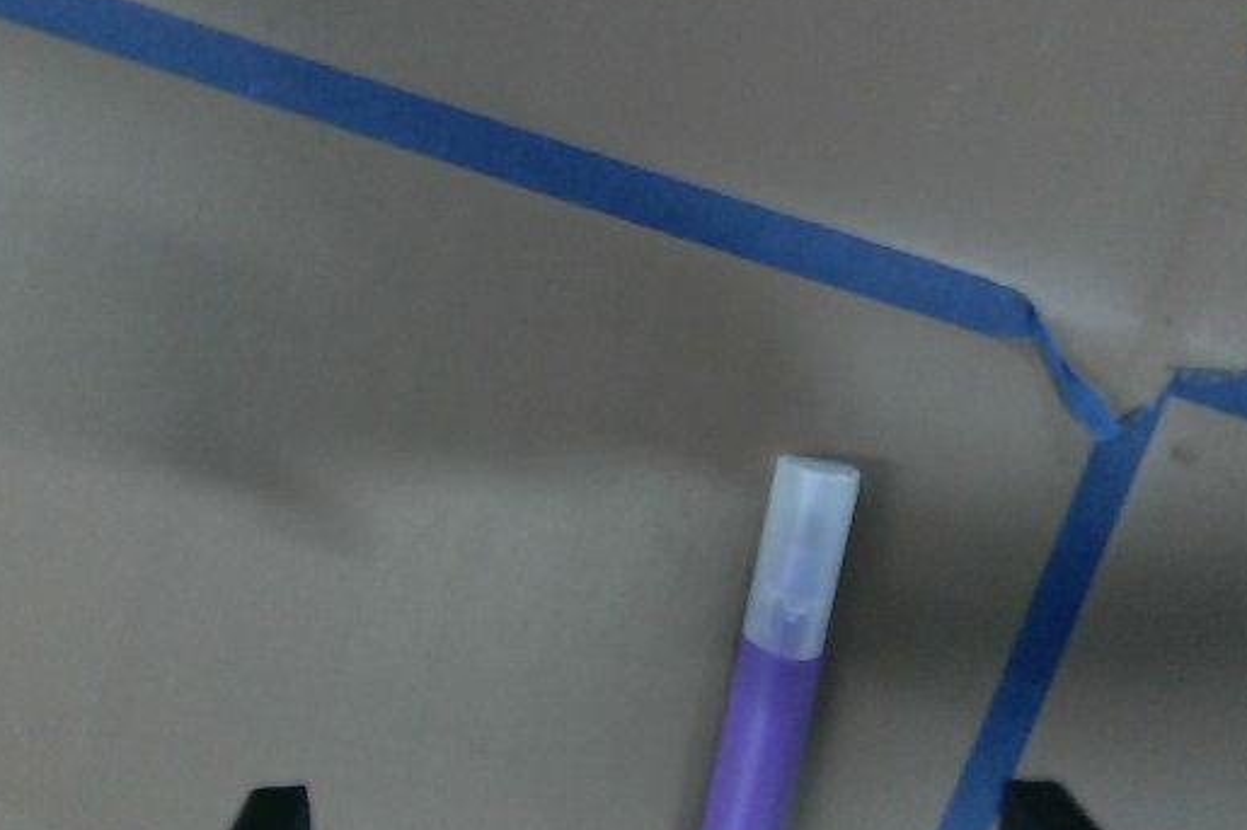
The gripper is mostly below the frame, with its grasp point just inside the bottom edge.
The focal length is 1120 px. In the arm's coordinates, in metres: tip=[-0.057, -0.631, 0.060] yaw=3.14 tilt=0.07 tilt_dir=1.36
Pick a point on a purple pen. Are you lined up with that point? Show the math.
Purple pen: at (812, 494)
Spot straight below the gripper: (640, 636)
Offset right in the image ≈ 0.031 m
Offset up in the image ≈ 0.030 m
Image right, in the arm's axes = (cos(yaw), sin(yaw)) = (cos(3.14), sin(3.14)) = (-1.000, 0.002)
Image up, in the arm's axes = (-sin(yaw), cos(yaw)) = (-0.002, -1.000)
Move = offset right · image right + offset up · image up = 0.031 · (-1.000, 0.002) + 0.030 · (-0.002, -1.000) = (-0.031, -0.030) m
Target = tip + move = (-0.057, -0.631) + (-0.031, -0.030) = (-0.088, -0.661) m
Length of the move = √((-0.031)² + (-0.030)²) = 0.043 m
Lined up (within 0.02 m)? 0.043 ≥ 0.02, so no
